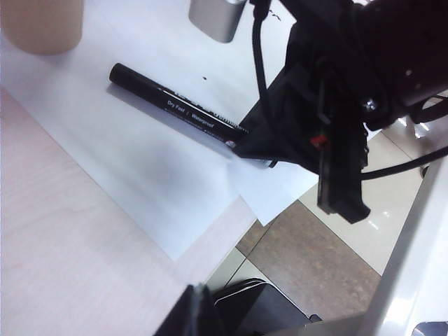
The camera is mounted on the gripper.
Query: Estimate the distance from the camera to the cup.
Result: About 7.9 inches.
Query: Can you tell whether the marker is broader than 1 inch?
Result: No.
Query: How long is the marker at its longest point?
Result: About 4.1 inches.
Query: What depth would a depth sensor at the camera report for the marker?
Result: About 9.2 inches.
